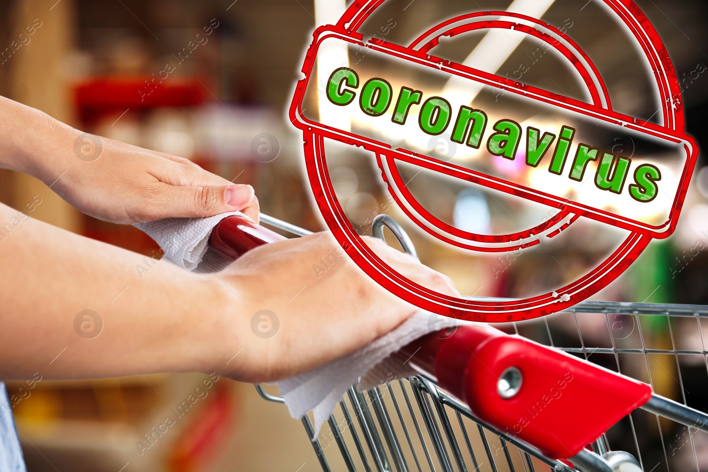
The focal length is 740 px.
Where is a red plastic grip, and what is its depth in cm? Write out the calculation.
Location: (547, 394)
Edges: (436, 364), (627, 413)
Size in pixels = sqrt((627 - 436)^2 + (413 - 364)^2) = 197 px
Real size: about 10.0 cm
Distance from the camera = focal length * real size / size in pixels = 740 * 10.0 / 197 = 37.6 cm
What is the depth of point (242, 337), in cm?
36.5
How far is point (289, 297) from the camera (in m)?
0.383
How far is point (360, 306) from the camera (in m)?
0.396
